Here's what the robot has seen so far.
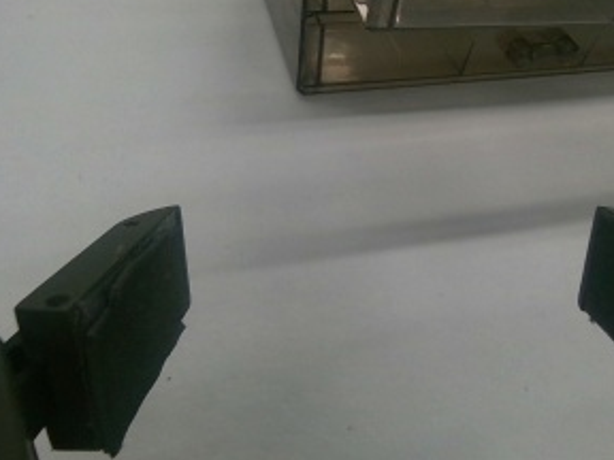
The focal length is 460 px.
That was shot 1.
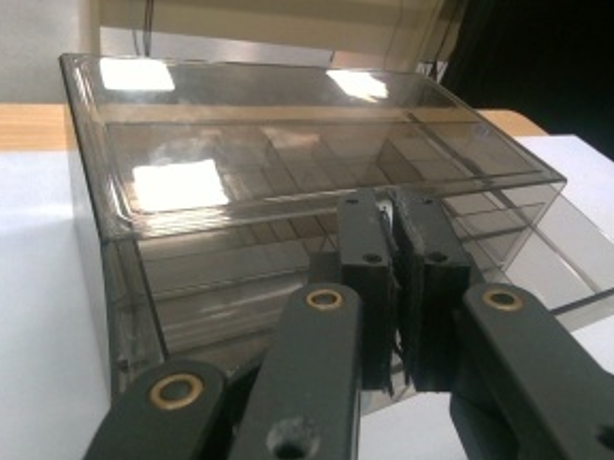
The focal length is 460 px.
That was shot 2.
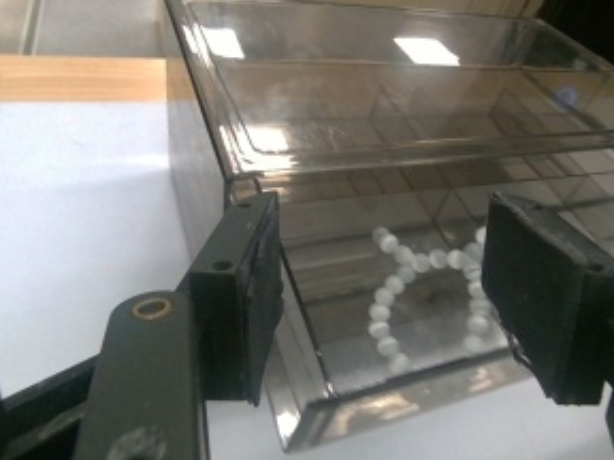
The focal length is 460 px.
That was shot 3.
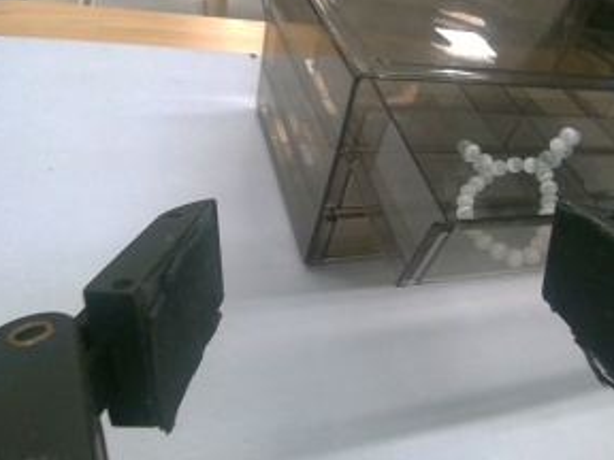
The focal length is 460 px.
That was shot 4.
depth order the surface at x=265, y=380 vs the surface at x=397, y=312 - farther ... the surface at x=397, y=312
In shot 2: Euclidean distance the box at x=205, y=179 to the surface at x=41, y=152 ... 8.4 inches
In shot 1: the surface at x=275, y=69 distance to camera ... 8.7 inches
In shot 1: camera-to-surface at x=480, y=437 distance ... 5.0 inches
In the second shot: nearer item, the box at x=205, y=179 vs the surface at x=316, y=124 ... the box at x=205, y=179
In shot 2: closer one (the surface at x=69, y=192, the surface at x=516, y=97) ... the surface at x=69, y=192
